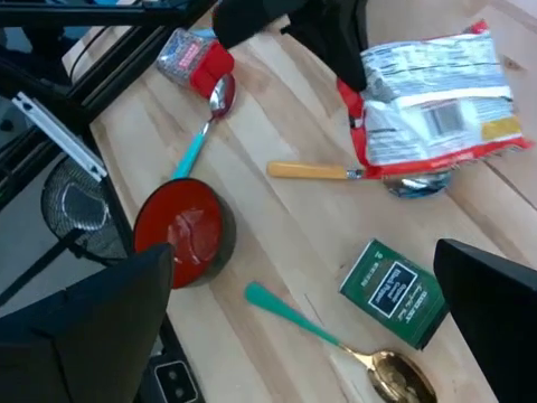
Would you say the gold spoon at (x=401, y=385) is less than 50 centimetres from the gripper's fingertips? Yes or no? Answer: yes
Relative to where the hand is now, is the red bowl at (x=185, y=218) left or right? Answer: left
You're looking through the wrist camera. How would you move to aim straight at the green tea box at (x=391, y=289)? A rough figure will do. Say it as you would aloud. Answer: right eight centimetres, down twelve centimetres
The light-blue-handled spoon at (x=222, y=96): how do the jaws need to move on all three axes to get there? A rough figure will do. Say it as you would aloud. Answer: left eight centimetres, up one centimetre, forward thirty-eight centimetres
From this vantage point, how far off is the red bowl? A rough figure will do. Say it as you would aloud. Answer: forty centimetres
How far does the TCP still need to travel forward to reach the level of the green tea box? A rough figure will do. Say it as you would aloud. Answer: sixteen centimetres
